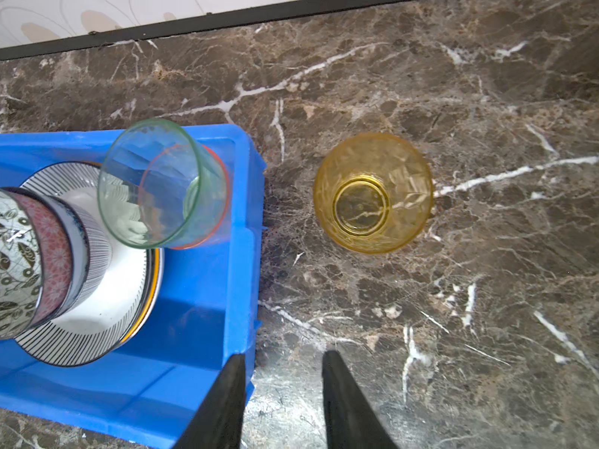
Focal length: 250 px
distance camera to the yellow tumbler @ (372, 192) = 27.4 cm.
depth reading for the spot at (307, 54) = 29.3 cm.
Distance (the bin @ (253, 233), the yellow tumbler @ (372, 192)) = 14.4 cm.
